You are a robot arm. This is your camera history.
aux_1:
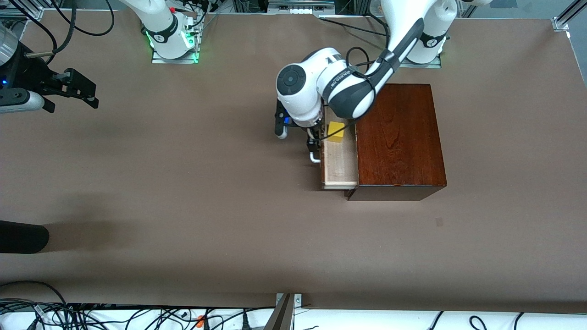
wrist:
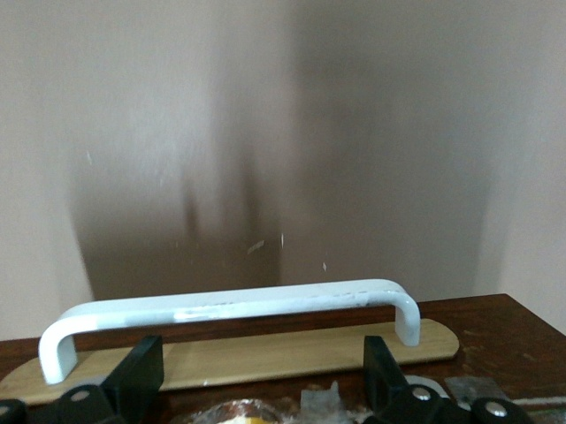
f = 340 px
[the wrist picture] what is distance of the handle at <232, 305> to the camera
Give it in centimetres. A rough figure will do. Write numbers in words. fifteen centimetres
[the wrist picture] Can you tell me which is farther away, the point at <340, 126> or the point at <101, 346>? the point at <340, 126>
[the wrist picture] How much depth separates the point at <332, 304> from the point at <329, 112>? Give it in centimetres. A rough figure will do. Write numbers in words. eleven centimetres
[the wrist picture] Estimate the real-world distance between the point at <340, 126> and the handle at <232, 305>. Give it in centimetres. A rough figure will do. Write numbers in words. eighteen centimetres
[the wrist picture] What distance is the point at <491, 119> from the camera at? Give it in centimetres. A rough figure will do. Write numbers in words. twenty-eight centimetres
